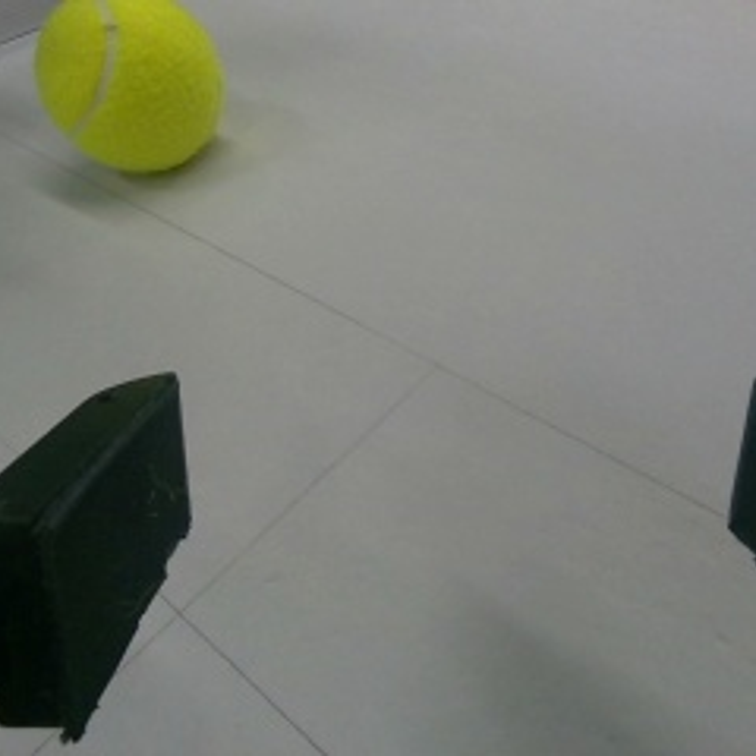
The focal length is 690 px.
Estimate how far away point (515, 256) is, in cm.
22.5
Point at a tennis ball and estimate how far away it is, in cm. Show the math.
Position in the image: (124, 51)
Edge pixels: (39, 86), (222, 86)
Size in pixels = 222 - 39 = 183 px
True size ≈ 6.3 cm
Distance = focal length · true size / size in pixels = 690 · 6.3 / 183 = 23.8 cm
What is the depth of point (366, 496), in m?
0.167
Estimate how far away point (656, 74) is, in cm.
30.4
